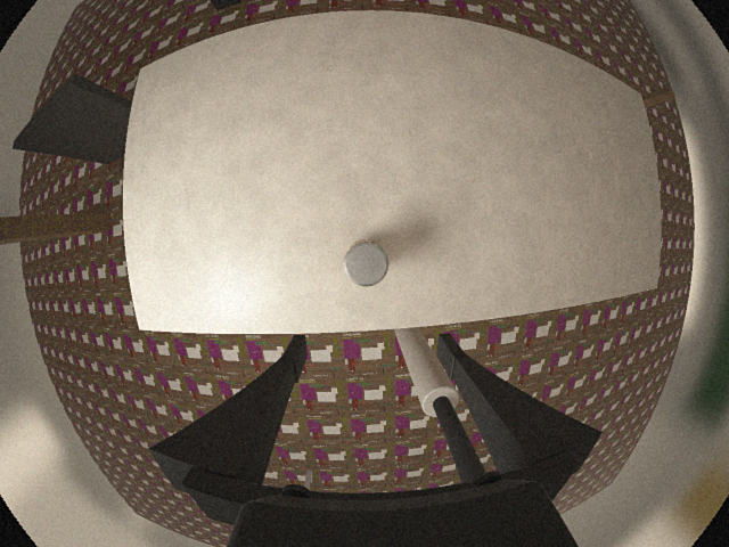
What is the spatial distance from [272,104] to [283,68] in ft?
0.303

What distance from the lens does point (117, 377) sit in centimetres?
153.4

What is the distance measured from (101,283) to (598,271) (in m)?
2.897

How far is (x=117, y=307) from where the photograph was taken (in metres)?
1.429

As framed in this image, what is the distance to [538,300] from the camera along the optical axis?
530 millimetres

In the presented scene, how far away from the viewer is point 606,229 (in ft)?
1.663

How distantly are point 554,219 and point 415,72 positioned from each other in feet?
1.484

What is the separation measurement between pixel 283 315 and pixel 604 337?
8.337 ft

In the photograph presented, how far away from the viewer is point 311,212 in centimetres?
48.6

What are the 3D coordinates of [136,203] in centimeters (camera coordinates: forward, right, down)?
(46.4, -56.0, -17.2)

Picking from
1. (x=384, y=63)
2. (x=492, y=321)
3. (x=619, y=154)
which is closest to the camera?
(x=384, y=63)

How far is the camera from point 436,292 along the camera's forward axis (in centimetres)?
51.9

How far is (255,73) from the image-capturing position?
1.407 feet

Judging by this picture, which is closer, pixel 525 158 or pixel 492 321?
pixel 525 158

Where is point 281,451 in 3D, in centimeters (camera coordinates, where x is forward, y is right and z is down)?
(164.9, -63.4, 136.9)

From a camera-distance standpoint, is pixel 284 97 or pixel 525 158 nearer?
pixel 284 97

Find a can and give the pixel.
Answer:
(366, 263)

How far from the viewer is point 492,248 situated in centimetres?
50.7
